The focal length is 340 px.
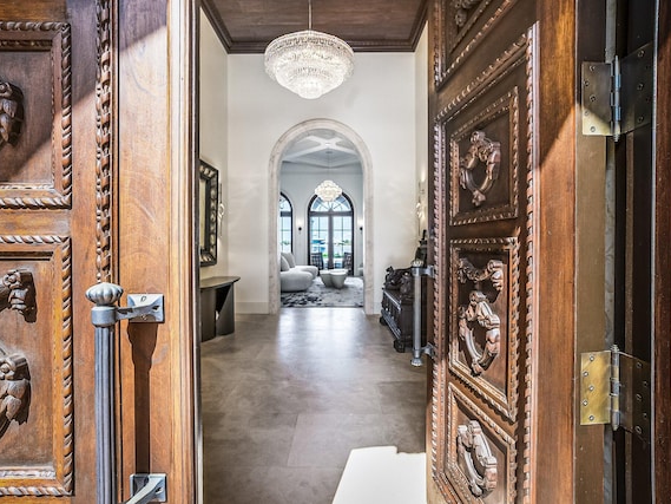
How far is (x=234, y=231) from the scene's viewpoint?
20.9ft

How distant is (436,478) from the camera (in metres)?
1.34

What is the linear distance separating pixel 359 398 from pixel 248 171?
4.77m

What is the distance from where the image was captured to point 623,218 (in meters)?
0.71

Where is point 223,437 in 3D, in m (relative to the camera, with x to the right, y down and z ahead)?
(-0.75, 1.23, 2.27)

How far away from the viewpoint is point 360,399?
2.83 m

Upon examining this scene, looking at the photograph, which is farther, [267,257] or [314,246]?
[314,246]

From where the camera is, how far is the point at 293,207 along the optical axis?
13752mm

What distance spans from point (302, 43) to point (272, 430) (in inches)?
167

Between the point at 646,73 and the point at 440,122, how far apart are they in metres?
0.74

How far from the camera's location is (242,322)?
562 cm

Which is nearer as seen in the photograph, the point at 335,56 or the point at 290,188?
the point at 335,56

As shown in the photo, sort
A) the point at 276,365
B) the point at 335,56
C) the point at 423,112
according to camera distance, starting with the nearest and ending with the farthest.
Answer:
the point at 276,365 < the point at 335,56 < the point at 423,112

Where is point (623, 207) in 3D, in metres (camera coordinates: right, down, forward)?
(0.58, -0.09, 0.72)

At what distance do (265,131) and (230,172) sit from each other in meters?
1.01

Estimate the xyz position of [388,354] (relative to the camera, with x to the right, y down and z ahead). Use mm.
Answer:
(609, 1188, 4004)

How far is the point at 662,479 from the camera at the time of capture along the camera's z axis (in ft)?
1.92

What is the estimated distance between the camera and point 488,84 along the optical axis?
996 mm

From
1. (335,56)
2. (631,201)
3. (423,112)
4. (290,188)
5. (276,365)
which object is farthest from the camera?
(290,188)

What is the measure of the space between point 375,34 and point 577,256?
666 cm

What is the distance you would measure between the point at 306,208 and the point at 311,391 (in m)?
11.2

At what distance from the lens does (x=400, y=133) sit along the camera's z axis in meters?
6.39

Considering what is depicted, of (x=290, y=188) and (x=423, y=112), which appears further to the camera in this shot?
(x=290, y=188)
